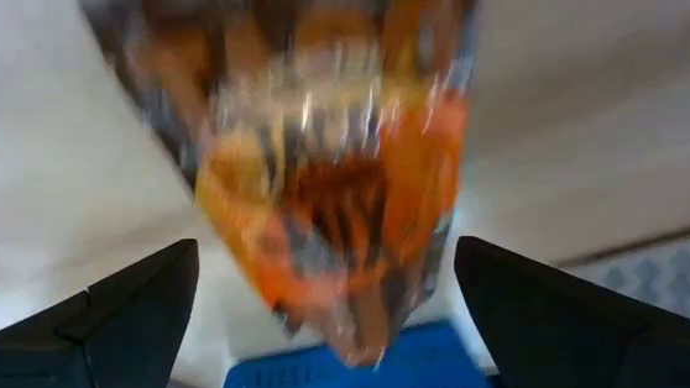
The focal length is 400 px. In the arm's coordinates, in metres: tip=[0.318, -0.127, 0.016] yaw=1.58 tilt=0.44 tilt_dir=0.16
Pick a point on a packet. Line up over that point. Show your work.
Packet: pixel (325, 182)
Going straight down, the gripper lands at: (337, 255)
Gap right in the picture ≈ -0.003 m
Gap up in the picture ≈ 0.020 m
Picture right, in the arm's axes = (cos(yaw), sin(yaw)) = (cos(1.58), sin(1.58)) = (-0.009, 1.000)
Picture up, in the arm's axes = (-sin(yaw), cos(yaw)) = (-1.000, -0.009)
Move = gap right × picture right + gap up × picture up = -0.003 × (-0.009, 1.000) + 0.020 × (-1.000, -0.009) = (-0.020, -0.003) m
Goal = tip + move = (0.318, -0.127) + (-0.020, -0.003) = (0.298, -0.130) m
Distance to move = √((-0.020)² + (-0.003)²) = 0.02022 m
Lined up before moving (within 0.02 m)? 0.02022 ≥ 0.02, so no
